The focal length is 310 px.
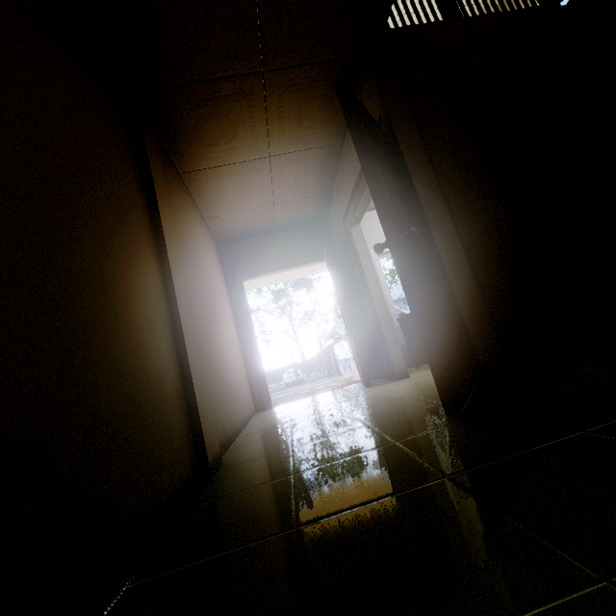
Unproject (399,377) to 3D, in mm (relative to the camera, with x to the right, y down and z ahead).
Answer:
(1130, 858, 3785)

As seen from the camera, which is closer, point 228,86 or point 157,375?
point 157,375

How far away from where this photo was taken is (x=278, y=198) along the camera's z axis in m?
4.33

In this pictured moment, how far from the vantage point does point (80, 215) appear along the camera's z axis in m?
1.14

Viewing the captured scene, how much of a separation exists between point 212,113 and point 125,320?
7.50 feet

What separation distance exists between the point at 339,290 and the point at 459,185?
6.88 feet

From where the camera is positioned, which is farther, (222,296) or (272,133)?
(222,296)

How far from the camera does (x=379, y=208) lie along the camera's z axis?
1.80m

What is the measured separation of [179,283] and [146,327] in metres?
0.64

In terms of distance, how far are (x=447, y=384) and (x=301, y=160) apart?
10.1ft

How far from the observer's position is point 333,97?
2.91 m

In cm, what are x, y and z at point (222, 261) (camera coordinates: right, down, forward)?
(-142, -78, 514)

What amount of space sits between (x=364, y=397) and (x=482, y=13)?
12.8 ft

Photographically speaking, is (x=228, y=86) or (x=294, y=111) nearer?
(x=228, y=86)

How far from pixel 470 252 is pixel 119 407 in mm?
2324

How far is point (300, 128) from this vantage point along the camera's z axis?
3176mm

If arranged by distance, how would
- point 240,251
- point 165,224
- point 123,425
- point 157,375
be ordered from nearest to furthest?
point 123,425
point 157,375
point 165,224
point 240,251

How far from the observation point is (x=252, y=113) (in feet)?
9.31

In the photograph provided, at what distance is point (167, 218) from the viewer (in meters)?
2.19

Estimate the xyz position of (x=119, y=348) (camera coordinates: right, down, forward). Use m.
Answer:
(-0.72, 0.16, 1.18)

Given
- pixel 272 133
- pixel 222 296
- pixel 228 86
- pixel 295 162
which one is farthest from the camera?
pixel 222 296

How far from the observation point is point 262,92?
2.66 metres

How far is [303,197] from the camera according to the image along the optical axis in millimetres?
4488
